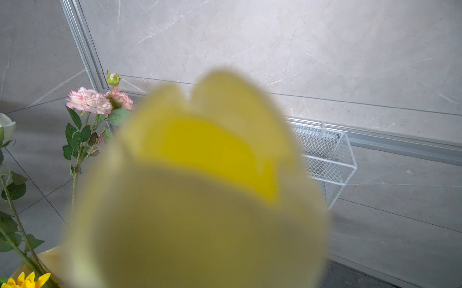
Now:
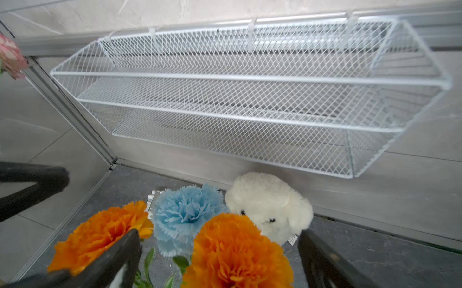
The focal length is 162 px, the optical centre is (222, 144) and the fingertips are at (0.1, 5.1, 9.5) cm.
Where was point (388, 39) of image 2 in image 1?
[340, 140]
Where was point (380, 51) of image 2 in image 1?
[338, 144]
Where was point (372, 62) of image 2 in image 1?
[334, 148]
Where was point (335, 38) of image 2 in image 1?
[316, 133]
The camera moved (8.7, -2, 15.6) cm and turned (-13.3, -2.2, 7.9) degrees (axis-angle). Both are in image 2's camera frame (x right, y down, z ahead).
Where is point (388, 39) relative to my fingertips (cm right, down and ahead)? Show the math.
Match in image 1: (340, 140)
Lens distortion: small, but non-square pixels can throw off triangulation
Depth ≈ 17.0 cm
Right of the camera ≈ 17.6 cm
Down from the camera ≈ -10.3 cm
Offset = (right, down, depth) - fingertips = (17.6, -10.3, 17.0) - (0.1, 5.1, 9.5) = (17.5, -15.4, 7.5) cm
Between the fingers? no
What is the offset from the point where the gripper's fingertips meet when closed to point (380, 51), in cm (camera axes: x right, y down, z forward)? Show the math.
Match in image 1: (338, 144)
Lens distortion: small, but non-square pixels can throw off triangulation
Depth ≈ 17.7 cm
Right of the camera ≈ 17.4 cm
Down from the camera ≈ -9.6 cm
Offset = (right, down, depth) - fingertips = (17.4, -9.6, 17.7) - (0.1, 5.1, 9.5) = (17.3, -14.7, 8.2) cm
Between the fingers? no
